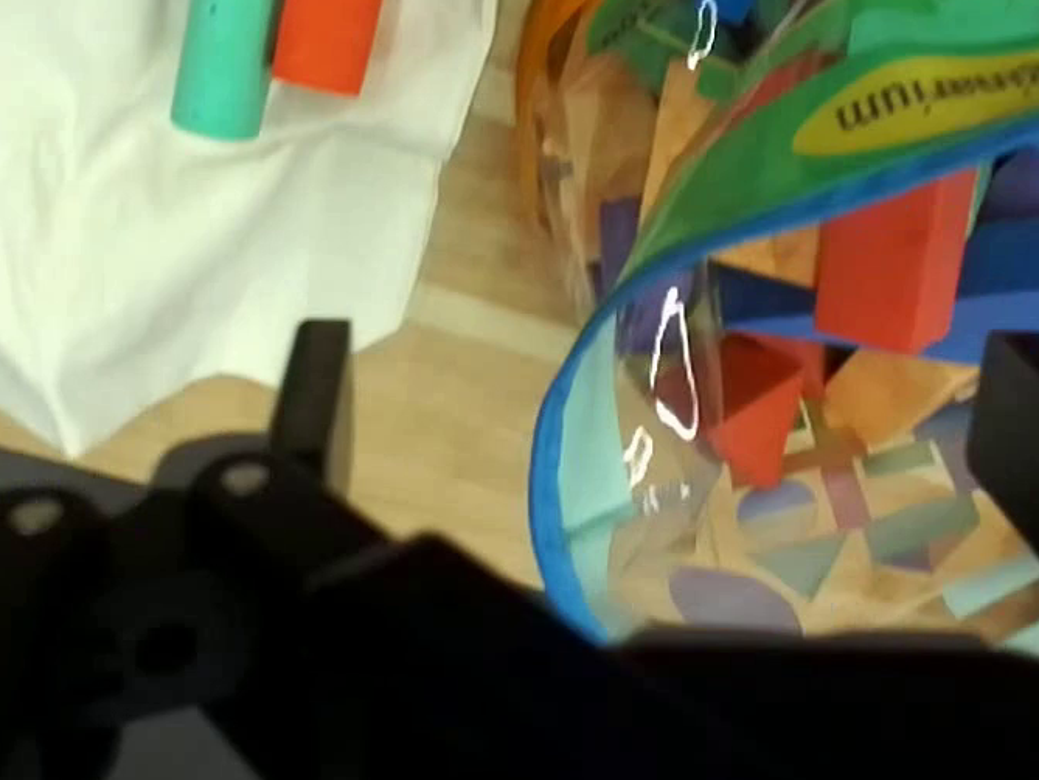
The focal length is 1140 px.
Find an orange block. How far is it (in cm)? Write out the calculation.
Location: (889, 247)
Endpoints: (820, 243), (961, 266)
Size in the image = sqrt((961 - 820)**2 + (266 - 243)**2) = 143 px
Real size ~ 4.8 cm
Depth = focal length * real size / size in the image = 1140 * 4.8 / 143 = 38.3 cm
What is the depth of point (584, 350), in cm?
32.3
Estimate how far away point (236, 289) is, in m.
0.592
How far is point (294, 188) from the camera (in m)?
0.566
